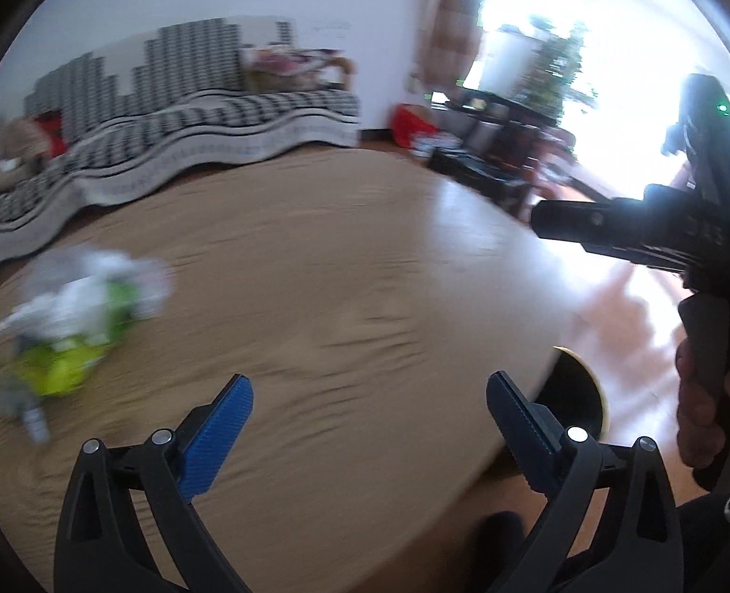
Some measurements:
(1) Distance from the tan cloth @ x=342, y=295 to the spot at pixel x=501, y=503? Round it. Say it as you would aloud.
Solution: Sixty-two centimetres.
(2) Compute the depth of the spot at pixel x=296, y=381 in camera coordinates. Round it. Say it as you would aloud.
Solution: Twenty centimetres.
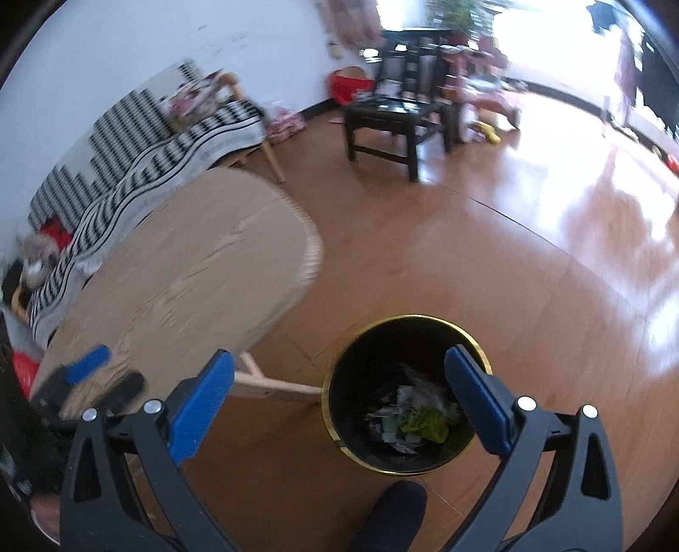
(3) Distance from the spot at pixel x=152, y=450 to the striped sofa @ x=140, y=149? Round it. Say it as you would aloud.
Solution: One hundred sixty-five centimetres.
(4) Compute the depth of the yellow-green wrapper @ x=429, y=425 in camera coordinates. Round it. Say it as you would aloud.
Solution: Forty-three centimetres.
